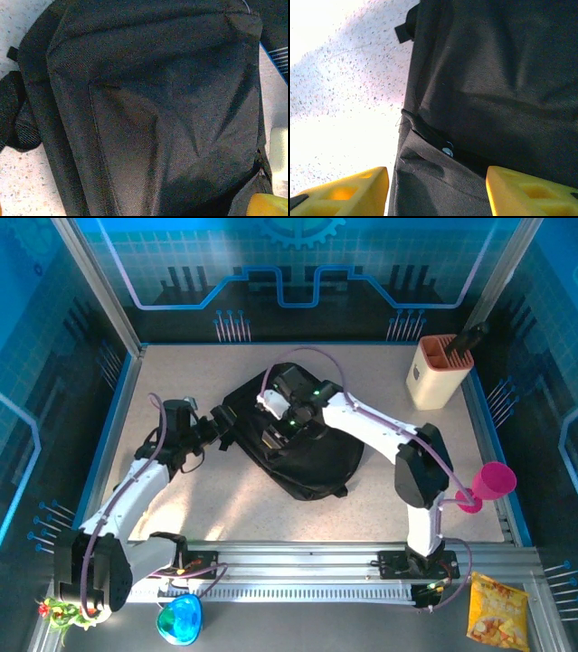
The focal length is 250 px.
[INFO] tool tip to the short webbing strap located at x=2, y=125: 0.134 meters
